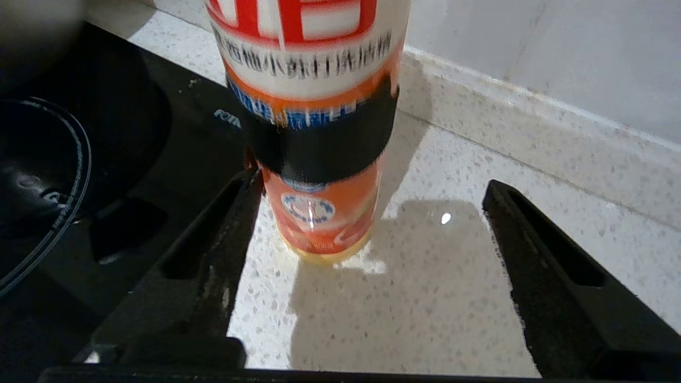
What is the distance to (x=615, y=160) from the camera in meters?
0.215

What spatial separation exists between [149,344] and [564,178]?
0.754 ft

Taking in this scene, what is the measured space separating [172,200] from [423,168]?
0.497 feet

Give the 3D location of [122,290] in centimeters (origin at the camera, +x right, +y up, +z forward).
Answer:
(-11.2, -4.8, 17.5)

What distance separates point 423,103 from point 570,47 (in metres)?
0.093

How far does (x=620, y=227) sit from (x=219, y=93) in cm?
27.3

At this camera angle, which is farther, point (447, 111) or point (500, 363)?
point (447, 111)

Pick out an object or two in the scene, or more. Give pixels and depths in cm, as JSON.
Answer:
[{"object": "black cooktop", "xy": [80, 159], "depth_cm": 22.1}, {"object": "orange detergent bottle", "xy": [313, 132], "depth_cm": 10.2}]

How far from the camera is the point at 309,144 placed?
10.5 centimetres

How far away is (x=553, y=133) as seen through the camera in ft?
0.734

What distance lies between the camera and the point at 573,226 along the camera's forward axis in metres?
0.194

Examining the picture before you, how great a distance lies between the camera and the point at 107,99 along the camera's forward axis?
0.252 metres

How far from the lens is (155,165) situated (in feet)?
0.717

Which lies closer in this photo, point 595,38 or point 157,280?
point 157,280

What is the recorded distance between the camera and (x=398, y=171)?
0.692 ft

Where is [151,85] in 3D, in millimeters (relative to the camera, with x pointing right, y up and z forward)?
(-145, 85, 261)

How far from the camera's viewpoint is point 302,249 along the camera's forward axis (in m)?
0.173

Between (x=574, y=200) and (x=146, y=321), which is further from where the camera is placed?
(x=574, y=200)
